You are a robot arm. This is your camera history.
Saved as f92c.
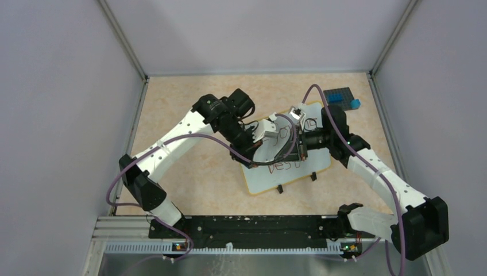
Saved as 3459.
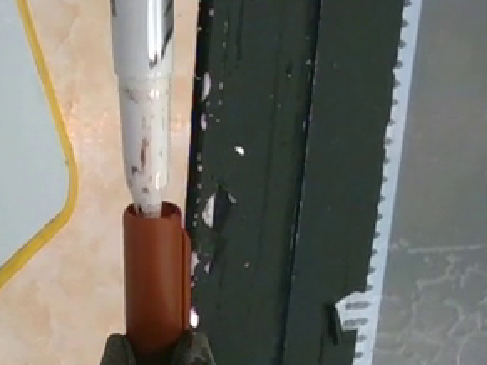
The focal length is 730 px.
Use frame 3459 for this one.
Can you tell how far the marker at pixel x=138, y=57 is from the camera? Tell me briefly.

11.5 centimeters, roughly.

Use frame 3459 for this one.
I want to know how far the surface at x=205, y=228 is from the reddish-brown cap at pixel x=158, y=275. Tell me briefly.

25.9 centimeters

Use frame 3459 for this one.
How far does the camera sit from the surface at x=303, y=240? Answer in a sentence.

The surface at x=303, y=240 sits about 41.8 centimeters away.

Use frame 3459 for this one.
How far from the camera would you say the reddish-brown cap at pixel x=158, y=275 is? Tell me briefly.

Approximately 13.0 centimeters.

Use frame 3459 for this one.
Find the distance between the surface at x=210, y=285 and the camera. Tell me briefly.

39.8 centimeters from the camera.

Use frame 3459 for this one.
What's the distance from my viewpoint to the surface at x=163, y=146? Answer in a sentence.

It's about 12.5 centimeters away.

